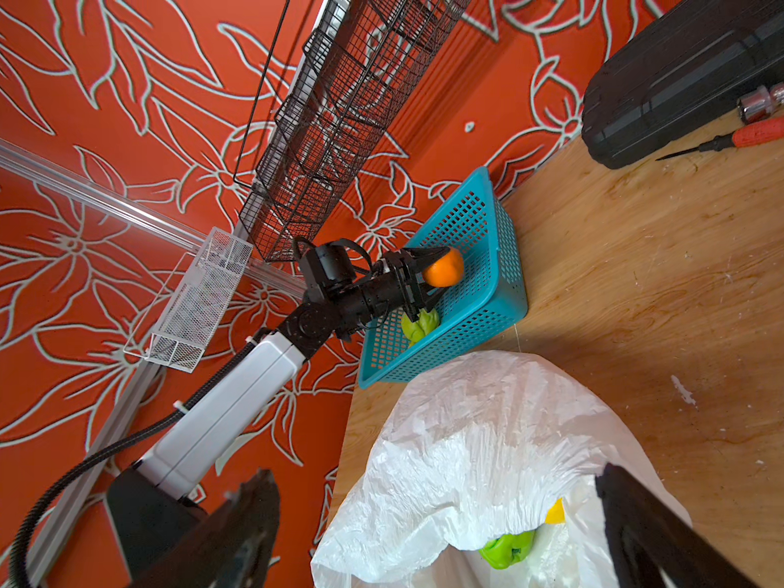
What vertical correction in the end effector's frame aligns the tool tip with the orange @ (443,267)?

0.121 metres down.

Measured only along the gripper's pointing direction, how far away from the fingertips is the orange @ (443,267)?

0.432 metres.

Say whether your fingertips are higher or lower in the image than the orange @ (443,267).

Lower.

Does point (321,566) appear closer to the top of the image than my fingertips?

No.

